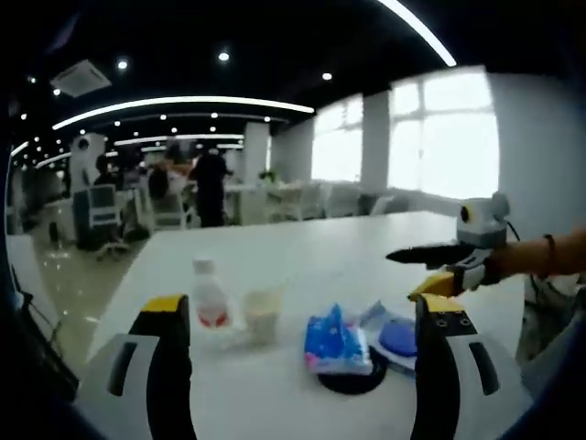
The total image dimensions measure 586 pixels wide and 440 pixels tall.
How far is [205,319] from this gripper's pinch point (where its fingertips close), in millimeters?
211

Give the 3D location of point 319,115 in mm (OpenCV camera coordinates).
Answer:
(436, -2418, 4310)

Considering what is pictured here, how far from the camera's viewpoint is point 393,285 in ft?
1.59

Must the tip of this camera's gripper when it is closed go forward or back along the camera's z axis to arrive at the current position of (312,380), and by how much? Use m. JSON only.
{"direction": "forward", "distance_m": 0.090}

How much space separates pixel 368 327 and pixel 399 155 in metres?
2.84

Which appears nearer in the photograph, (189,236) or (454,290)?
(454,290)

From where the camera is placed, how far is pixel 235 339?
0.29m

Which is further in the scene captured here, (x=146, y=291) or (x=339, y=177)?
(x=339, y=177)

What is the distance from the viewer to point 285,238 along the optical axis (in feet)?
2.81

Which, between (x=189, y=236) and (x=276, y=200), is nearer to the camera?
(x=189, y=236)

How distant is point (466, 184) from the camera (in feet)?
5.51

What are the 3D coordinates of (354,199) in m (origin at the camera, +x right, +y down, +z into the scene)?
(0.736, -0.217, 2.605)

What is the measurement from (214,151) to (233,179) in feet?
12.14

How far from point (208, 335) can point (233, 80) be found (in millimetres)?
4037

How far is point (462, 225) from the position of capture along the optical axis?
0.652 feet

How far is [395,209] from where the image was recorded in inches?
106.84

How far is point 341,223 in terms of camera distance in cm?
118.0

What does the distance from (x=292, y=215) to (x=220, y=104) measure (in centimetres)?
376.9

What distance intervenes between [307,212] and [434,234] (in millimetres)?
1912

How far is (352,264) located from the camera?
624 mm

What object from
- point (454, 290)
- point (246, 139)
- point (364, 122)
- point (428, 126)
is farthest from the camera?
point (246, 139)

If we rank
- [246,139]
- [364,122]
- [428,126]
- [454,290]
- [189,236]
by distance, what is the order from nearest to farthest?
[454,290], [189,236], [428,126], [364,122], [246,139]

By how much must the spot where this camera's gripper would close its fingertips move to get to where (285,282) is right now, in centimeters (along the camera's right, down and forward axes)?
(-4.1, 13.2, 37.9)

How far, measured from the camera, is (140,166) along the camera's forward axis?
2.32 m

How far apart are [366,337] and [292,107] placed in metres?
4.49

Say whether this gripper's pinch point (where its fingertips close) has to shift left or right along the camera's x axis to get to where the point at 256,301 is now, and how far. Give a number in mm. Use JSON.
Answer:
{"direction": "left", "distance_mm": 74}

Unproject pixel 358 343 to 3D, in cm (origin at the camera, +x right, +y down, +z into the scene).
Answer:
(9.4, 21.0, 25.9)
